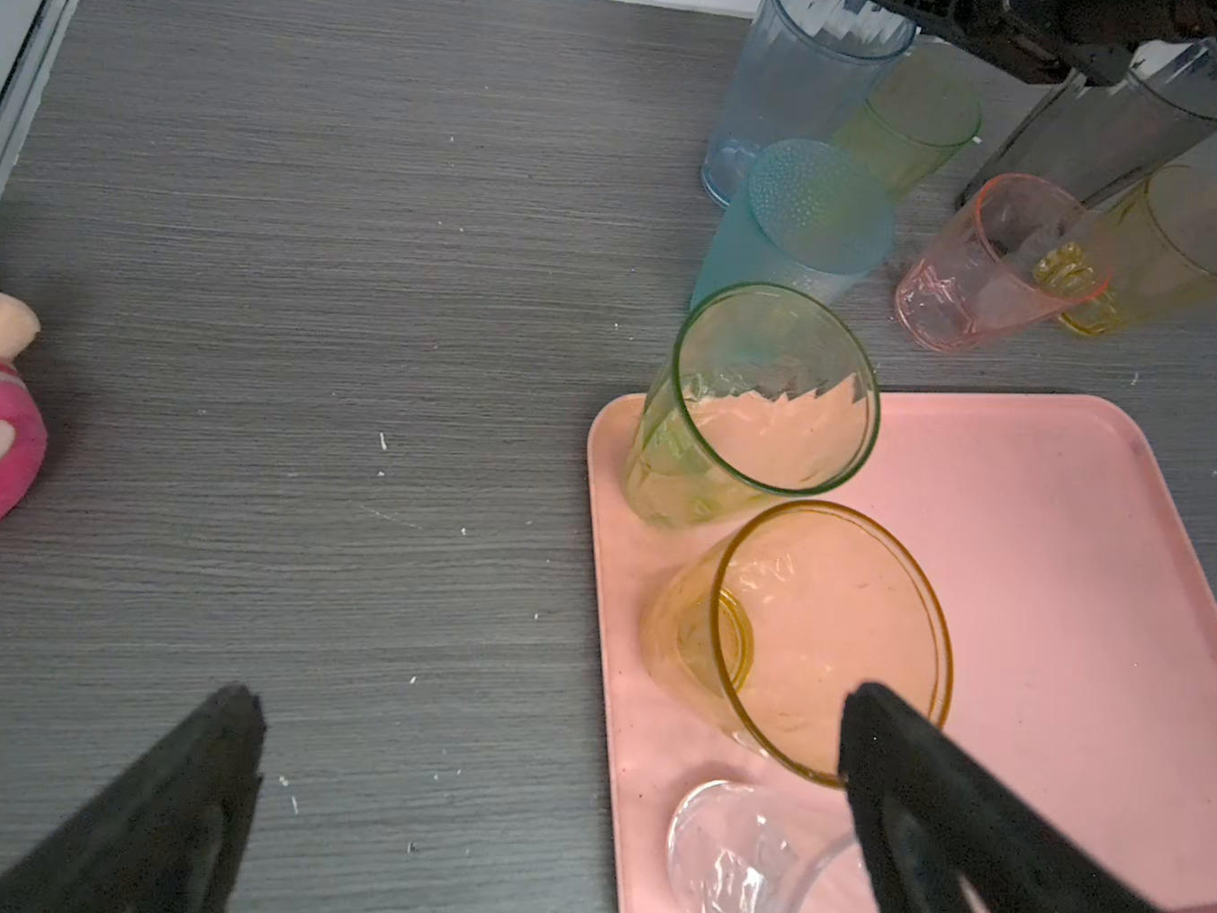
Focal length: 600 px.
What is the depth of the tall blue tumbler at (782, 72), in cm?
34.0
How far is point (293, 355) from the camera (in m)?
0.36
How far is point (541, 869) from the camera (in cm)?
28.3
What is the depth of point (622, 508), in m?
0.35
